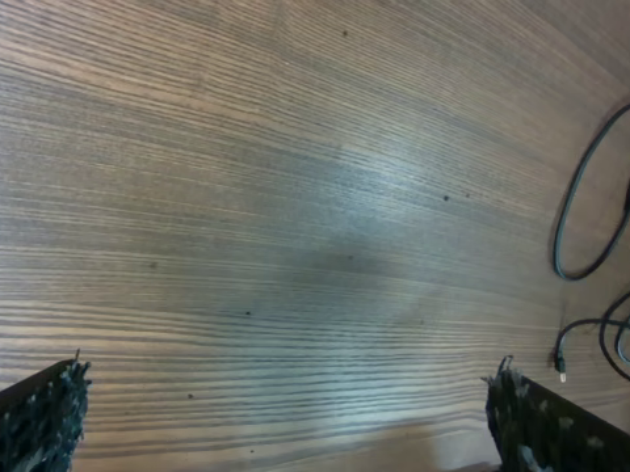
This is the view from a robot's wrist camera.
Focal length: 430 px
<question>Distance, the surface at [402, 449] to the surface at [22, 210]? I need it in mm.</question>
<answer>430mm</answer>
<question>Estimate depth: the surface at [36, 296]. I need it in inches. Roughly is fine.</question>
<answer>9in</answer>
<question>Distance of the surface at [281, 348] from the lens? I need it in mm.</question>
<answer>330mm</answer>
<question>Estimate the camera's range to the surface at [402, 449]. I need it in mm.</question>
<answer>465mm</answer>
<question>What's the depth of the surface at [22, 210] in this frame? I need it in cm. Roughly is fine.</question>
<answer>21cm</answer>
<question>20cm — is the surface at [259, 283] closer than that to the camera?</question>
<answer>no</answer>
